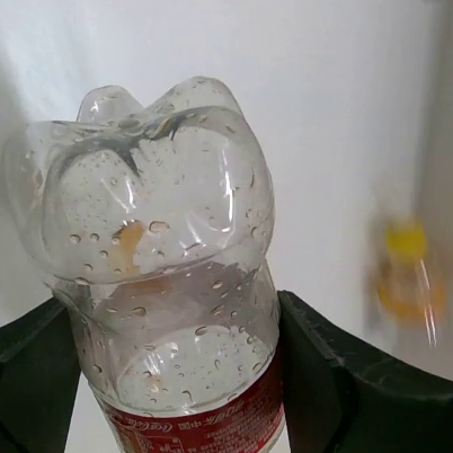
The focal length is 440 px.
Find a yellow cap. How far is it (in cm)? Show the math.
Location: (406, 239)
Edges: (406, 223), (406, 259)
Span in the image = 259 - 223 = 36 px
Physical span: about 3.8 cm
Distance = focal length * physical span / span in the image = 440 * 3.8 / 36 = 46.4 cm
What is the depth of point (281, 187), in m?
0.334
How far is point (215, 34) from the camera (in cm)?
25.7
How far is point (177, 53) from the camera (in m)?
0.247
